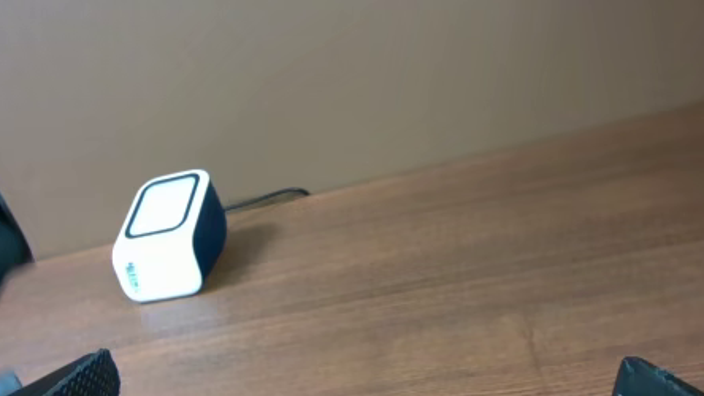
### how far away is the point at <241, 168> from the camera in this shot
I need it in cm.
64.0

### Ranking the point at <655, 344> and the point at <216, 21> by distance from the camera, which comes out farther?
point at <216, 21>

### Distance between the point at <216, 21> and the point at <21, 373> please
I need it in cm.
39.5

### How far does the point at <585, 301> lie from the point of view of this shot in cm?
35.4

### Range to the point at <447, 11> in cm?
54.5

